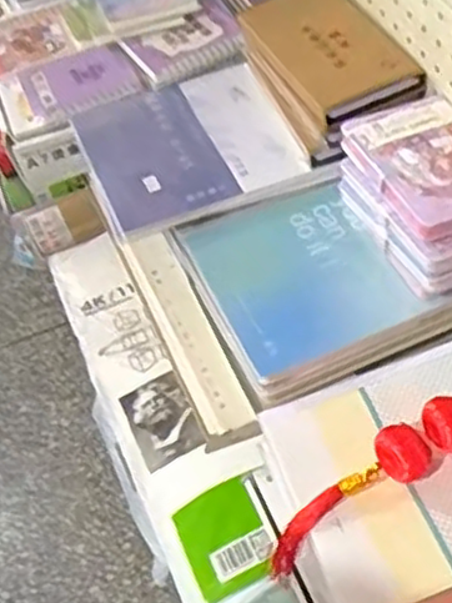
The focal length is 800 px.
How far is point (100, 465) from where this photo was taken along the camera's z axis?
155.4 centimetres

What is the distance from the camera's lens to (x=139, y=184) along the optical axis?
770 millimetres

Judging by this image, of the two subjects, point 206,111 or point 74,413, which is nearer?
point 206,111

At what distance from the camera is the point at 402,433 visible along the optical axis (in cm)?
55.9

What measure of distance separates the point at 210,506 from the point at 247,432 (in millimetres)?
177

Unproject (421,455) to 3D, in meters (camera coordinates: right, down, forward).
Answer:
(0.139, 0.110, 0.553)

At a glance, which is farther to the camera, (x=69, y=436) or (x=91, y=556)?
(x=69, y=436)

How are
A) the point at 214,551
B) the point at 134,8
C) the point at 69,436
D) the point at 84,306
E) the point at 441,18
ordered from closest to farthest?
the point at 441,18
the point at 214,551
the point at 134,8
the point at 84,306
the point at 69,436

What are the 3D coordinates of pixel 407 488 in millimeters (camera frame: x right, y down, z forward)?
(134, 138, 569)

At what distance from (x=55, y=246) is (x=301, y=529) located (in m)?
0.683

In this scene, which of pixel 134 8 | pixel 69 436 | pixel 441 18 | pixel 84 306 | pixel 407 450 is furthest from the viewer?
pixel 69 436

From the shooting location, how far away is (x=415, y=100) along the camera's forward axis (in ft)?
2.415

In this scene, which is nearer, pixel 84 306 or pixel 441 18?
pixel 441 18

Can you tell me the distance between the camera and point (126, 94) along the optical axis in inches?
34.00

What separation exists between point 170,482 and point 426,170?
434 millimetres

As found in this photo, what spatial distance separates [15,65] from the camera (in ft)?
3.107

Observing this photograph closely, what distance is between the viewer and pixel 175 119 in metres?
0.809

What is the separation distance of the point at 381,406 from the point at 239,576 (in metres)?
0.266

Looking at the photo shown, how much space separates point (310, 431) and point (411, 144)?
0.817ft

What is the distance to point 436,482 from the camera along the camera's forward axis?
56.8cm

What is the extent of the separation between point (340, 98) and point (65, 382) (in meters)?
1.108

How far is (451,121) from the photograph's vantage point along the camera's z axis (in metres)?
0.678

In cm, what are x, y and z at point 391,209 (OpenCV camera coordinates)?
(13.3, -7.3, 63.9)
